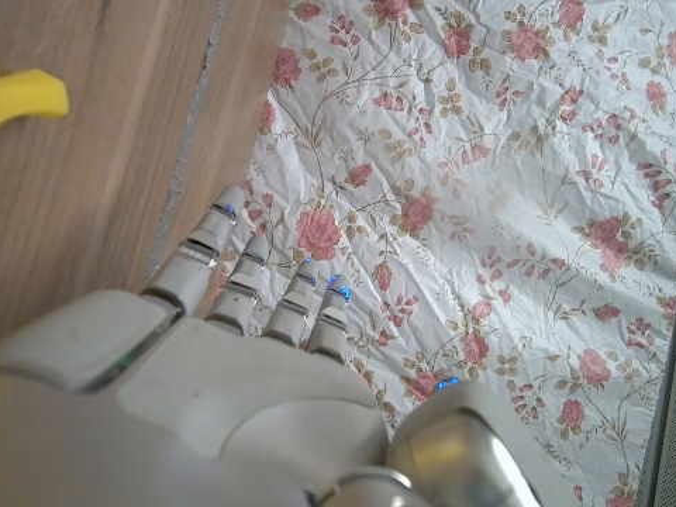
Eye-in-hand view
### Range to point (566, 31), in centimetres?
59 centimetres

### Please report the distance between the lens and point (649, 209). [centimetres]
62 centimetres

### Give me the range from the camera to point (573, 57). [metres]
0.59 metres

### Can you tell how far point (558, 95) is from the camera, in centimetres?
59 centimetres

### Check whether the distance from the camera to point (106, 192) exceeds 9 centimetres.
yes

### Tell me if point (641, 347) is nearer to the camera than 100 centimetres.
yes

